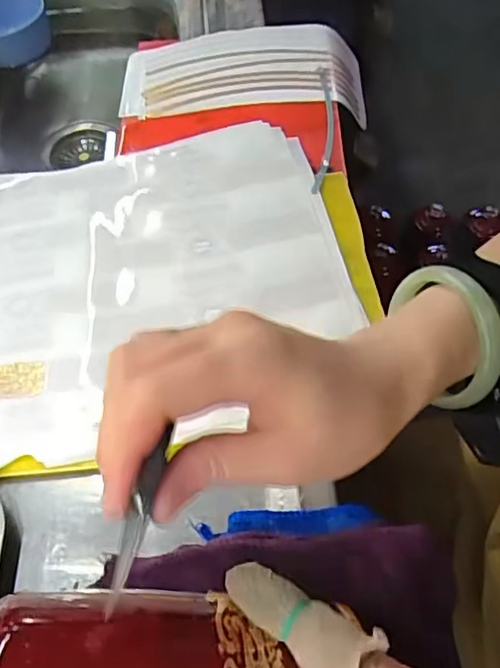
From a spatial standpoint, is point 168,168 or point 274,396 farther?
point 168,168

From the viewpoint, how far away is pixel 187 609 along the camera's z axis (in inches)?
10.25

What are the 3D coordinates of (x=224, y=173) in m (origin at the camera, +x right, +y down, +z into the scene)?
(-0.024, -0.147, 0.520)

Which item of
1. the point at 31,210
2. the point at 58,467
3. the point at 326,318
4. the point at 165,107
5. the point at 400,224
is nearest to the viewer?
the point at 58,467

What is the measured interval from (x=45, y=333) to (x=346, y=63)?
45.1 cm

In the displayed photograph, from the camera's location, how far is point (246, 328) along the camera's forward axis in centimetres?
22.4

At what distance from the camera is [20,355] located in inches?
17.00

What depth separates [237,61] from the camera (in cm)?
61.9

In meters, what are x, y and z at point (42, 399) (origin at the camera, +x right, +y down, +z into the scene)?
(-0.149, 0.047, 0.416)

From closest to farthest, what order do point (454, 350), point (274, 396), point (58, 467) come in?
point (274, 396), point (454, 350), point (58, 467)

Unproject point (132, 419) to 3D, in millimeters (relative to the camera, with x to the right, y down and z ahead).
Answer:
(-41, 29, 202)

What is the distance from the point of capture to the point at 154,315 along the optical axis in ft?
1.448

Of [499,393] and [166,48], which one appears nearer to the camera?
[499,393]

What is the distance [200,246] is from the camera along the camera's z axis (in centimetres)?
47.2

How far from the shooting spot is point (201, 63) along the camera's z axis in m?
0.620

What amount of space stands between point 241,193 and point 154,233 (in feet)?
0.279

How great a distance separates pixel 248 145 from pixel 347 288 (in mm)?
190

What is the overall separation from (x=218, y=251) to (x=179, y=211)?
0.057 metres

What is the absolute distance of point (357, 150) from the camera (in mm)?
1402

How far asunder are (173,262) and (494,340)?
0.260 metres

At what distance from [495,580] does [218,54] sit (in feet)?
1.833

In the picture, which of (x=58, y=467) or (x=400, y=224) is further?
(x=400, y=224)

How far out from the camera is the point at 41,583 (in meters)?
0.362
